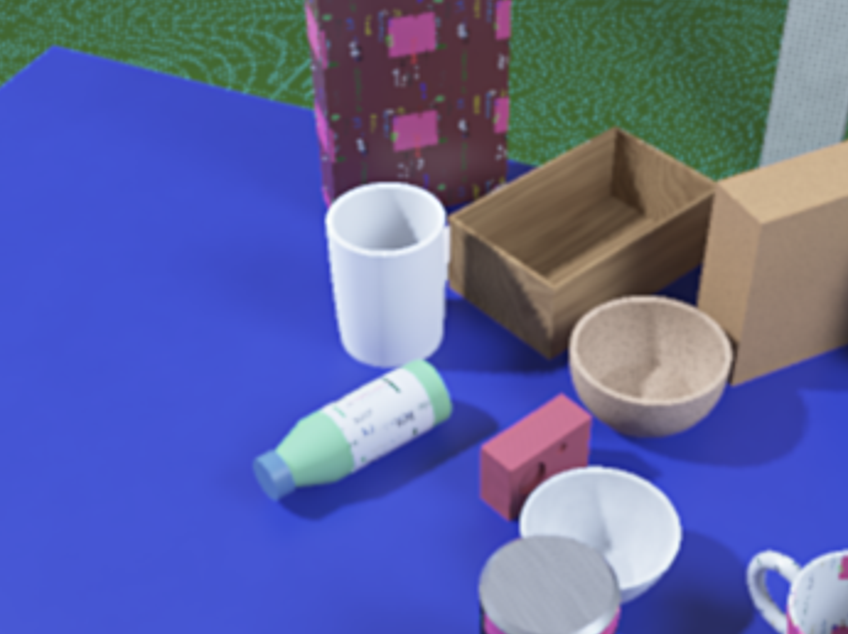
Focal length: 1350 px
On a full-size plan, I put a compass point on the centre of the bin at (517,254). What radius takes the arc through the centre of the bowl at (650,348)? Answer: 6.0 inches.
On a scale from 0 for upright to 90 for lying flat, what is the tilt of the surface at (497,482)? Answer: 0 deg.
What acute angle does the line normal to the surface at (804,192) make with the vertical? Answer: 1 deg.
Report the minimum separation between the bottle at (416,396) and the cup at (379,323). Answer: 1.2 inches.
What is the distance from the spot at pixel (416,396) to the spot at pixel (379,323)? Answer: 3.0 inches.
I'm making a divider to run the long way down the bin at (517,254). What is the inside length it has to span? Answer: 6.8 inches.
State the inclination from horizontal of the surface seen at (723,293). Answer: 90 deg.
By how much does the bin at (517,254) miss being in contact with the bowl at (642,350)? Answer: 0.9 inches.
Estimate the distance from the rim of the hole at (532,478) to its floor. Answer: 0.2 inches.
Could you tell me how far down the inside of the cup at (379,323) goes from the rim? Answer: 4.1 inches.
